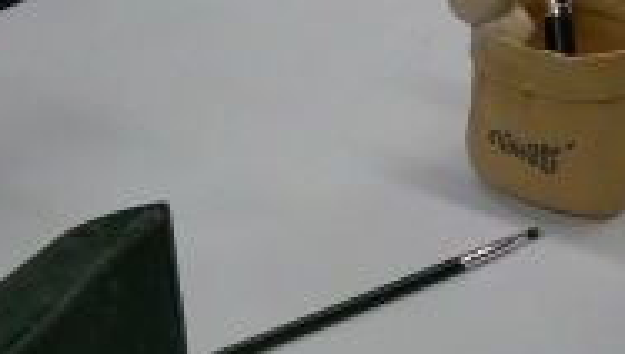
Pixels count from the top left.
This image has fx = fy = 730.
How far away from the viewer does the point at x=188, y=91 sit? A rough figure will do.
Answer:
Looking through the camera, the point at x=188, y=91 is about 45cm away.
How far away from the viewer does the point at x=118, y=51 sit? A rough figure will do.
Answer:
The depth of the point at x=118, y=51 is 52cm.
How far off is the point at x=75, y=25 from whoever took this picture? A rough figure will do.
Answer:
The depth of the point at x=75, y=25 is 57cm.
